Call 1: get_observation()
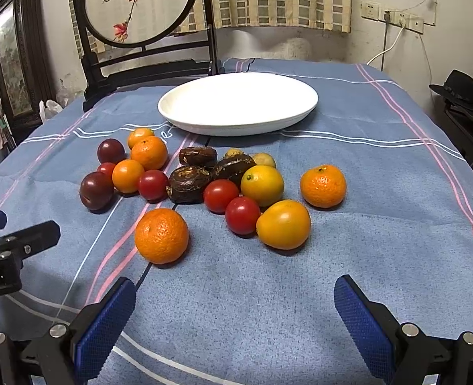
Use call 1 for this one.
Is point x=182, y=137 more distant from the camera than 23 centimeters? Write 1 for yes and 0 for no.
1
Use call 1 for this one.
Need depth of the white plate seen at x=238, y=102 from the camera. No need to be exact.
approx. 42 centimeters
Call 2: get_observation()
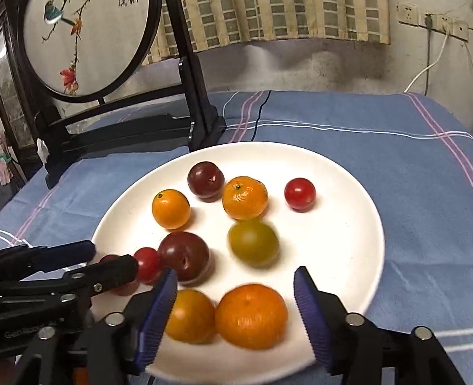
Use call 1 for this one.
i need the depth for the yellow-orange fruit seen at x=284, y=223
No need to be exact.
approx. 17 centimeters
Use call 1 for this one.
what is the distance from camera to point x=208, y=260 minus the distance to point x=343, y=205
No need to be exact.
approx. -3 centimeters
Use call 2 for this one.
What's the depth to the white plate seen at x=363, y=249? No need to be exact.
approx. 17 centimeters
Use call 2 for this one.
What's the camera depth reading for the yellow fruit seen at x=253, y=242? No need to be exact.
approx. 18 centimeters
